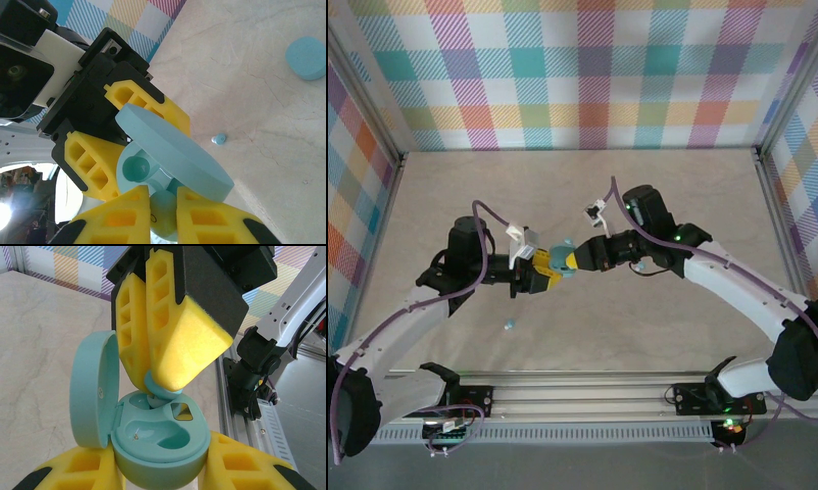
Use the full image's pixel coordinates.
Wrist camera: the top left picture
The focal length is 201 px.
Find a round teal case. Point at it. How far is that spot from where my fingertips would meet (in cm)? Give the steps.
Where the fingertips would meet: at (163, 197), depth ≈ 9.3 cm
Round teal case: at (307, 51), depth ≈ 25.8 cm
Ahead = object depth - fingertip depth = 25.8 - 9.3 = 16.5 cm
Right of the fingertips ≈ 19.0 cm
Down from the fingertips ≈ -12.8 cm
Distance = √(ahead² + right² + down²) = √(16.5² + 19.0² + (-12.8)²) = 28.2 cm
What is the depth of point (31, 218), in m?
2.693
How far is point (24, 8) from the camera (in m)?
0.093
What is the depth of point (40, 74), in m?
0.109
